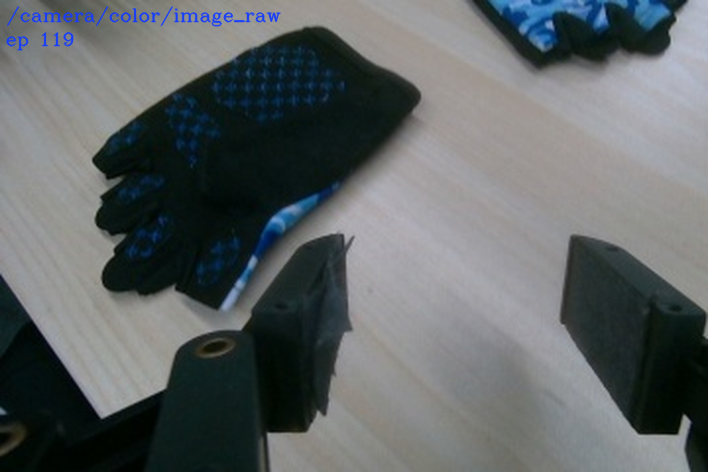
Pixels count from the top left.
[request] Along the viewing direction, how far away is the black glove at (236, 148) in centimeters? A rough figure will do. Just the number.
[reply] 16
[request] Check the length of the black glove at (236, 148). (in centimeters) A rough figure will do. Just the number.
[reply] 13
